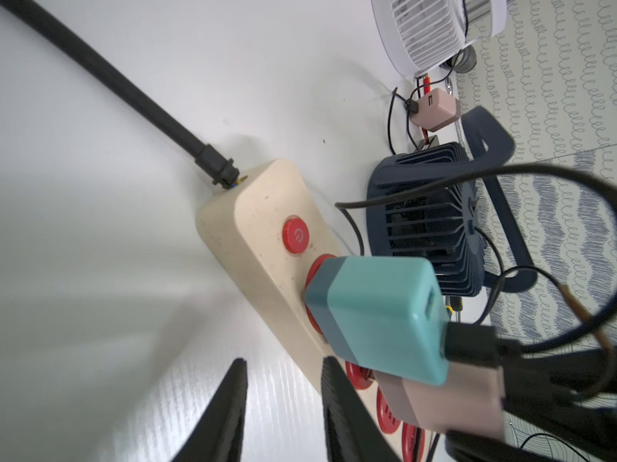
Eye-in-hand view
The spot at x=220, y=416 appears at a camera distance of 6.6 centimetres.
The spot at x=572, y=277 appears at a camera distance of 57.0 centimetres.
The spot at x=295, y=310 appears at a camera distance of 11.3 centimetres.
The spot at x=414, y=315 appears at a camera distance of 8.5 centimetres.
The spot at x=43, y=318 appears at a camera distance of 7.0 centimetres.
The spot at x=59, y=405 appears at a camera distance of 7.1 centimetres.
